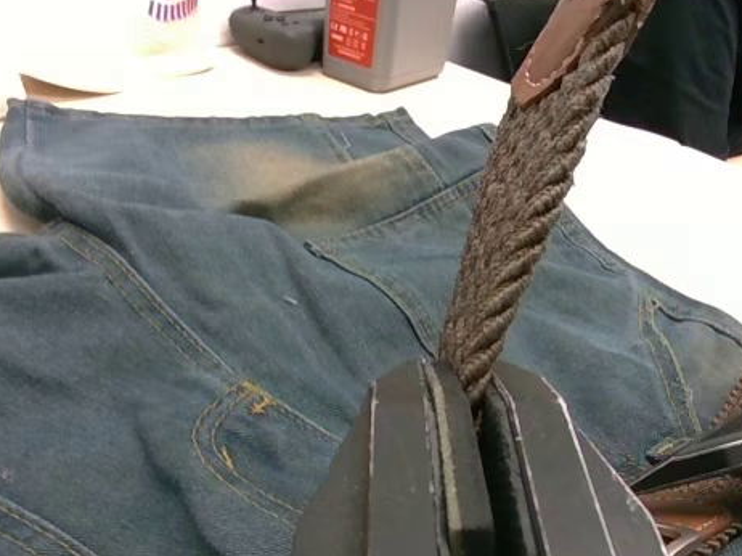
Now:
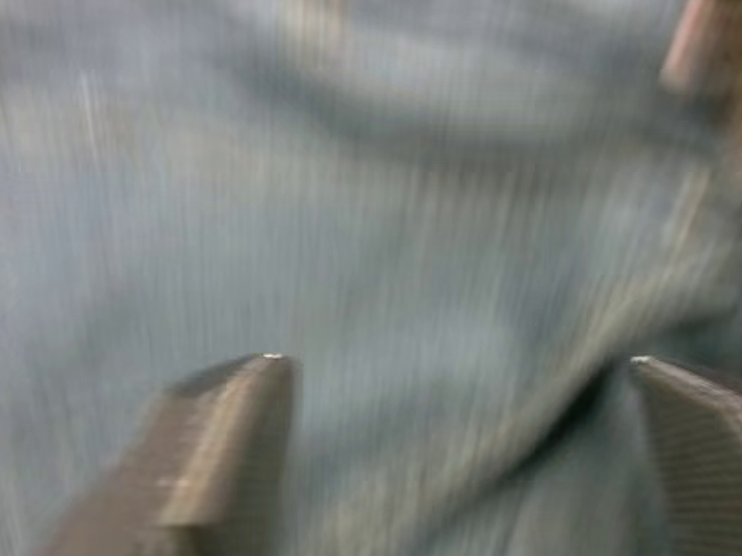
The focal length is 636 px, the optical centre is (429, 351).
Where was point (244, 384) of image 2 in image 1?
moved
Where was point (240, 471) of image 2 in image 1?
on the gripper
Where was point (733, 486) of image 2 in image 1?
on the gripper
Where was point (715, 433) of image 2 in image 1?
on the gripper
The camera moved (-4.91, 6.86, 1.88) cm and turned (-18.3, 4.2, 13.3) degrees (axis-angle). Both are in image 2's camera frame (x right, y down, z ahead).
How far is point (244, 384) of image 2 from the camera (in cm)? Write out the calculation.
Same point in image 1: it moved, so can't triangulate
Estimated depth ≈ 7.3 cm
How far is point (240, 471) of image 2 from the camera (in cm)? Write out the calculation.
Same point in image 1: it moves with the camera, so can't triangulate
Estimated depth ≈ 6.6 cm
